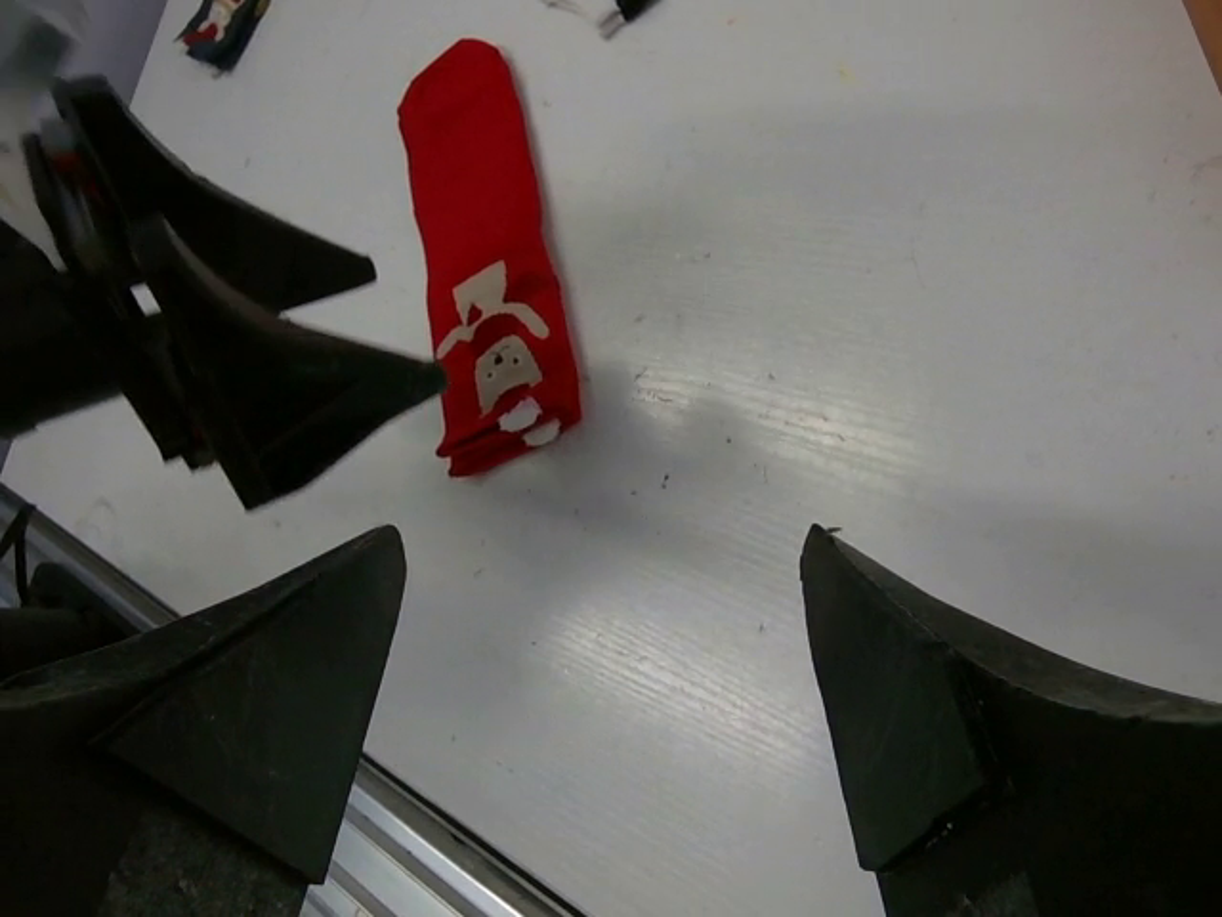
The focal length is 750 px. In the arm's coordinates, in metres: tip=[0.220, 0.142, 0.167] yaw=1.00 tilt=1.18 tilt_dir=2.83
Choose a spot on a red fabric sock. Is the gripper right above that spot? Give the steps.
Red fabric sock: at (510, 400)
Spot straight below the gripper: (835, 588)
Offset right in the picture ≈ -0.149 m
Offset up in the picture ≈ 0.093 m
Picture right, in the arm's axes = (cos(yaw), sin(yaw)) = (cos(1.00), sin(1.00)) = (0.540, 0.841)
Picture up, in the arm's axes = (-sin(yaw), cos(yaw)) = (-0.841, 0.540)
Move = offset right × picture right + offset up × picture up = -0.149 × (0.540, 0.841) + 0.093 × (-0.841, 0.540) = (-0.159, -0.075) m
Goal = tip + move = (0.220, 0.142) + (-0.159, -0.075) = (0.061, 0.067) m
Length of the move = √((-0.159)² + (-0.075)²) = 0.176 m
Lined up (within 0.02 m)? 0.176 ≥ 0.02, so no
